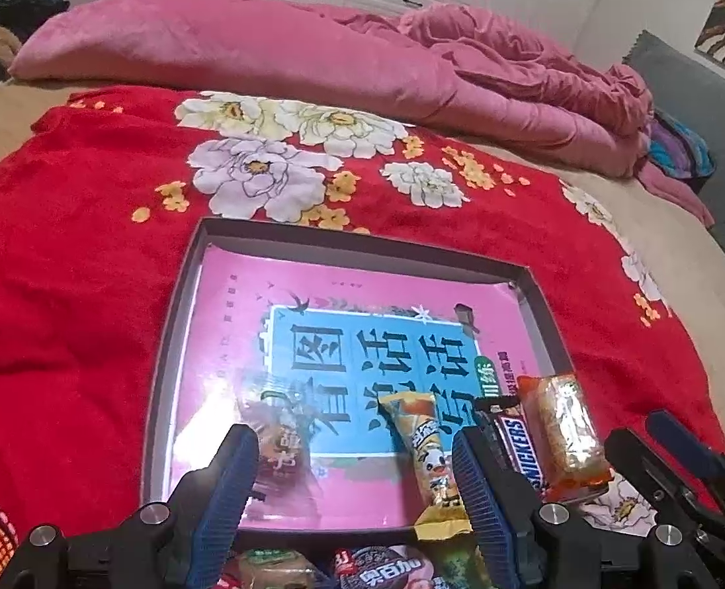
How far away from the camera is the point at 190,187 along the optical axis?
1.164ft

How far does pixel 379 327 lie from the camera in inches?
12.37

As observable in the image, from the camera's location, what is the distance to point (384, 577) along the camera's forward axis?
0.17m

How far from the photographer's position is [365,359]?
0.29m

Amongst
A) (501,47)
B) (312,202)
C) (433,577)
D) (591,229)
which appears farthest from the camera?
(501,47)

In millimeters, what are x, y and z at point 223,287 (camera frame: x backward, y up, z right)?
(-295, 6, -104)

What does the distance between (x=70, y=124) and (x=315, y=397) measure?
43.6 centimetres

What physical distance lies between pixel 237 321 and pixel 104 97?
0.44m

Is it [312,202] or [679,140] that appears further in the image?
[679,140]

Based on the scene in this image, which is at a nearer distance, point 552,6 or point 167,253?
point 167,253

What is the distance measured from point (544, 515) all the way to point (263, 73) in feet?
2.04

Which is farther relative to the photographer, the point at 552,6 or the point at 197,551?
the point at 552,6

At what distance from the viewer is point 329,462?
0.761 feet

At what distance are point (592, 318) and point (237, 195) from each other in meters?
0.39

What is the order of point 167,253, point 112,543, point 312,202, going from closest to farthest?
1. point 112,543
2. point 167,253
3. point 312,202

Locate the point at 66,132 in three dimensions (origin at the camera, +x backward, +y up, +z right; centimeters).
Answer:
(-36.2, 20.1, -34.7)

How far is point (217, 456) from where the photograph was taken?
3.61 inches

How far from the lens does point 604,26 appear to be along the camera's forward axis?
197.5cm

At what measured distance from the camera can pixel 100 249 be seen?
28.2 cm

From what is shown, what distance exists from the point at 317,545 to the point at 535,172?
0.61 meters

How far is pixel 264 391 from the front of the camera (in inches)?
9.07

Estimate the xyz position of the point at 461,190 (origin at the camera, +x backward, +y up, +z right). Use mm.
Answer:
(-478, 127, 120)

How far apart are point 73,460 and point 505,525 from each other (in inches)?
9.00
